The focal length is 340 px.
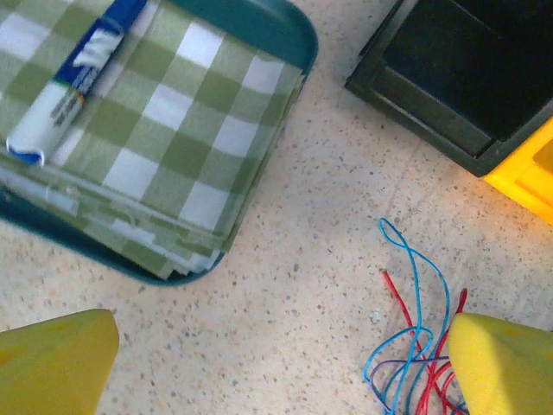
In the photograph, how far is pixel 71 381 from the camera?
7.6 centimetres

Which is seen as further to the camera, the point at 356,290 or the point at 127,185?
the point at 356,290

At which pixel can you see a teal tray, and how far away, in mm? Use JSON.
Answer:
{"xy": [285, 35], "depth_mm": 250}

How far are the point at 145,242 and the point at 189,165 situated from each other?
5.3 cm

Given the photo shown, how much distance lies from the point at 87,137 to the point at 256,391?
7.11 inches

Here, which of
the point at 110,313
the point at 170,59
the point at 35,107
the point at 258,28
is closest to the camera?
the point at 110,313

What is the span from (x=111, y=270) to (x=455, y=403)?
239 millimetres

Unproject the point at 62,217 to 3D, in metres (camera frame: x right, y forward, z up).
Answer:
(-0.118, 0.183, -0.006)

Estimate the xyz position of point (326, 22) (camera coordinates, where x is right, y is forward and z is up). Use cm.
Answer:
(4.0, 27.1, 15.0)

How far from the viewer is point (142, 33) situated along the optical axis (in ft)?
0.721

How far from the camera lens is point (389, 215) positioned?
24.5cm

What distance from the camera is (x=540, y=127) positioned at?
213 millimetres

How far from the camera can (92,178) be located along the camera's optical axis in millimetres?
193

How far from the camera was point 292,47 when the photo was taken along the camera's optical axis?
0.814 feet

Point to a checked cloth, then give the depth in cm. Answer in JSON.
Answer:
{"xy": [173, 130], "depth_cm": 21.2}

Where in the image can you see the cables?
[415, 346]

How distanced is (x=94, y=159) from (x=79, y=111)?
0.102ft

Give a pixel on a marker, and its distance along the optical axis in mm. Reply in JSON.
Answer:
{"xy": [73, 78], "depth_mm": 186}

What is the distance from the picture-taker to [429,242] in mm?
248

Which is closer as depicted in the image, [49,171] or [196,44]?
[49,171]

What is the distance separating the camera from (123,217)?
0.192 metres
